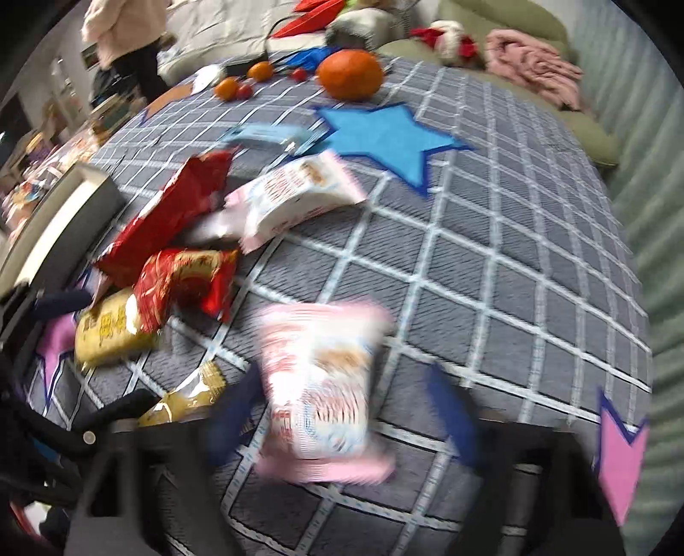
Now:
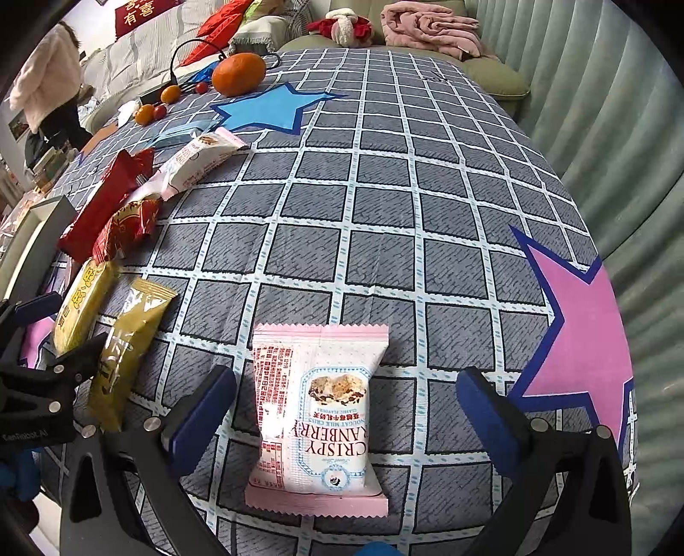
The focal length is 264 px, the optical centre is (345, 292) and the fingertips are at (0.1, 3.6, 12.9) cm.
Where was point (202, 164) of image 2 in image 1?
[303, 210]
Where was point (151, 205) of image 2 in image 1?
[228, 266]
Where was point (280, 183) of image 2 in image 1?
[404, 281]
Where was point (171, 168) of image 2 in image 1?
[258, 200]
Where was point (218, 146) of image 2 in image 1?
[328, 192]
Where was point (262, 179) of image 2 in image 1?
[381, 262]
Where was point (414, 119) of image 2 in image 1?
[546, 213]
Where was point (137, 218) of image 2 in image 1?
[207, 283]
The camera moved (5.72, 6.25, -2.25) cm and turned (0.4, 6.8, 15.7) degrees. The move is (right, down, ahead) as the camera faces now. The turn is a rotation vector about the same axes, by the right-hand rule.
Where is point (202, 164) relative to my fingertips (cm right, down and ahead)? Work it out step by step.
Match in image 1: (303, 210)
Lens distortion: too large to triangulate
Depth ≈ 16.3 cm
Right of the camera ≈ -10.9 cm
Down from the camera ≈ -9.7 cm
From the fingertips = (right, down, depth) - fingertips = (-10.9, -9.7, 16.3) - (0.1, 3.6, 12.9) = (-11.0, -13.3, 3.4) cm
Would the fingertips close on that exact spot? no
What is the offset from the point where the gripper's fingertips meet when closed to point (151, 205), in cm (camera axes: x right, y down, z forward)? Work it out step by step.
Match in image 1: (228, 266)
Lens distortion: too large to triangulate
Depth ≈ 13.5 cm
Right of the camera ≈ -13.0 cm
Down from the camera ≈ -5.8 cm
From the fingertips = (right, down, depth) - fingertips = (-13.0, -5.8, 13.5) - (0.1, 3.6, 12.9) = (-13.1, -9.4, 0.6) cm
Would the fingertips close on that exact spot? no
